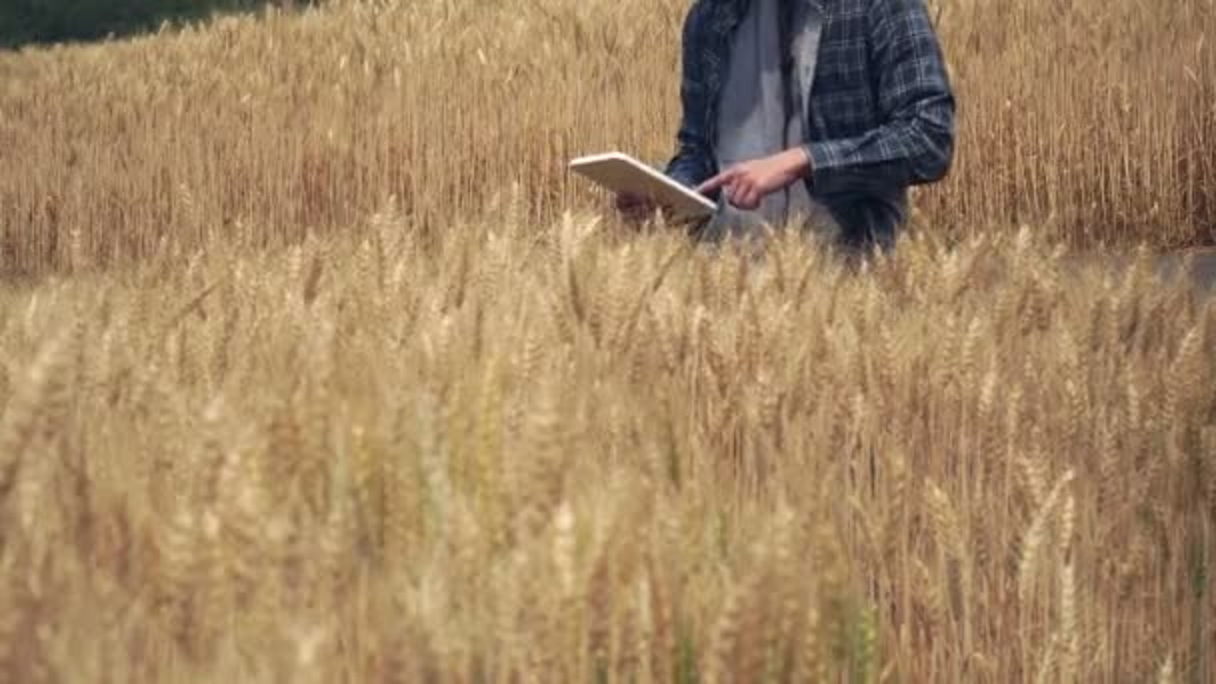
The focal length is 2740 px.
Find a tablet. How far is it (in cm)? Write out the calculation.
Location: (643, 185)
Endpoints: (577, 159), (715, 211)
Size in pixels = sqrt((715 - 577)**2 + (211 - 159)**2) = 147 px
Physical size ~ 22.5 cm
Distance from the camera = focal length * physical size / size in pixels = 2740 * 22.5 / 147 = 419.4 cm
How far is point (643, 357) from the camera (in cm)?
306.2
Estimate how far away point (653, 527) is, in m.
2.546
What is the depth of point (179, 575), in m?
2.387
